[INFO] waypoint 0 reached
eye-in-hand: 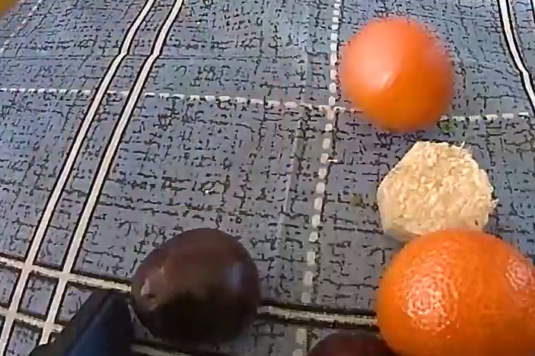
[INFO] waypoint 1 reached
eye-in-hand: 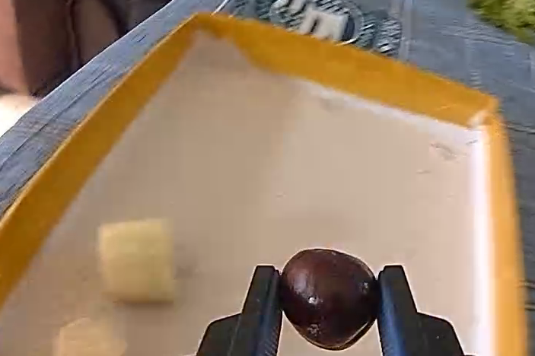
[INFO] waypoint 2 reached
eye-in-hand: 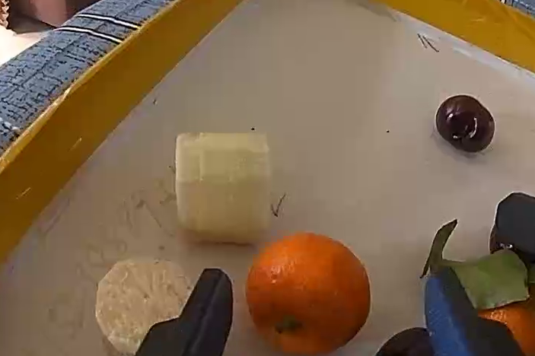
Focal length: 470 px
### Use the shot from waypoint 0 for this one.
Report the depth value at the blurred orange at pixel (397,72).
About 12.9 centimetres.

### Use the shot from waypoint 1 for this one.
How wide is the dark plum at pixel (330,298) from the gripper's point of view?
Something like 2.6 centimetres.

